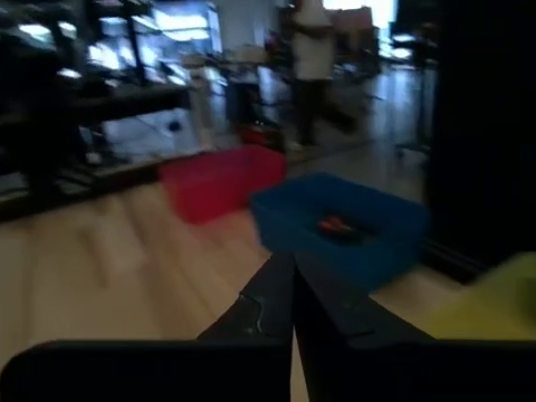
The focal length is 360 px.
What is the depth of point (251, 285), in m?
0.079
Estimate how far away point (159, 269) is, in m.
0.442
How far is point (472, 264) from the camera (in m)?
0.368
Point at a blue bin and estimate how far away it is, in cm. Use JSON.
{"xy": [290, 206], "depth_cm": 49.3}
